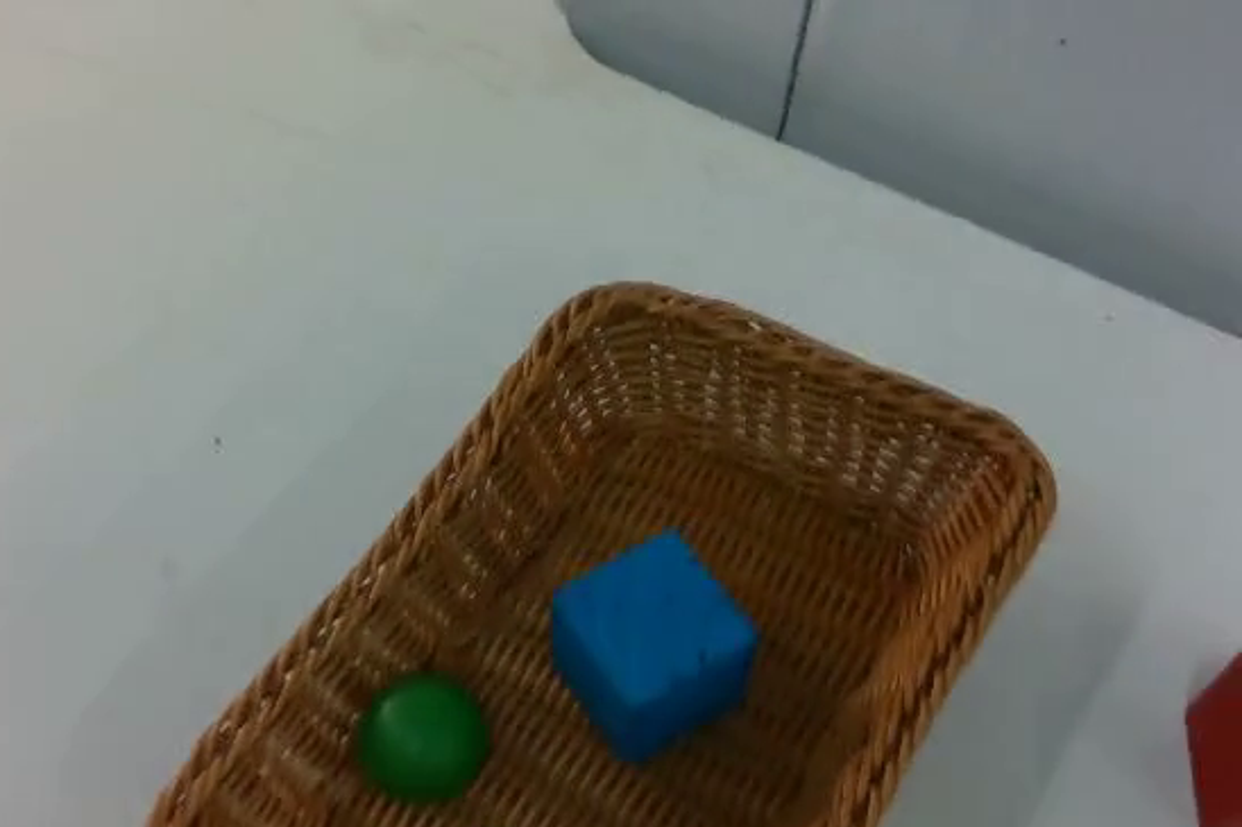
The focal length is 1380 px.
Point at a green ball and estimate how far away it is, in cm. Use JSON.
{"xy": [420, 739], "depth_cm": 45.2}
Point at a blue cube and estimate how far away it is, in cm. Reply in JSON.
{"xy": [651, 642], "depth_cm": 44.5}
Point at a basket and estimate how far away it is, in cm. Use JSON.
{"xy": [814, 374], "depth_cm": 50.9}
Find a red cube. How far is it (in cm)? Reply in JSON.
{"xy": [1220, 744], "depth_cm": 47.4}
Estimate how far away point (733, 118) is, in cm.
69.0
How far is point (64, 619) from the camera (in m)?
0.52
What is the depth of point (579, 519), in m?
0.54
